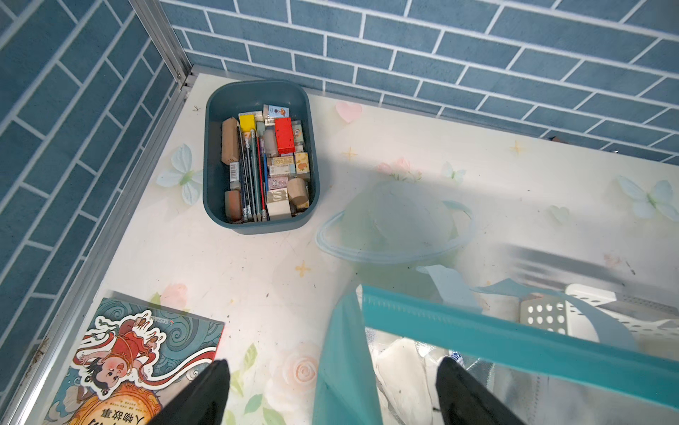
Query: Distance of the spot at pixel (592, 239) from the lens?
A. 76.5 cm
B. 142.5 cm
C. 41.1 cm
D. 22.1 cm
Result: C
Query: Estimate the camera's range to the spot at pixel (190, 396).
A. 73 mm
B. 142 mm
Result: A
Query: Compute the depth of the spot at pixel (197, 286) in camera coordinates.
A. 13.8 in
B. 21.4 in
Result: A
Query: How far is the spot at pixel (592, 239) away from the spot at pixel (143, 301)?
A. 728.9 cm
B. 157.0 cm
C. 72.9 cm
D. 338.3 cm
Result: C
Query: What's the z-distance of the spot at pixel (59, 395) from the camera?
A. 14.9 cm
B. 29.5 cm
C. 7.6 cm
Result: B
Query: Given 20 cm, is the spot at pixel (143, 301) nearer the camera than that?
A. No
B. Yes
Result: A
